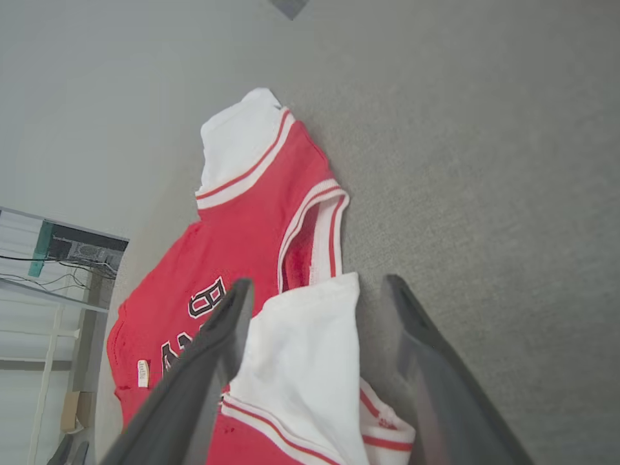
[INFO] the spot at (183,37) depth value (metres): 0.622
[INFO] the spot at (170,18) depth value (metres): 0.593
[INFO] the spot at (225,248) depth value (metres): 0.292
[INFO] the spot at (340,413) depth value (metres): 0.145
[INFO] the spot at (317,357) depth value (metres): 0.168
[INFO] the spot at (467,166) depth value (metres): 0.154
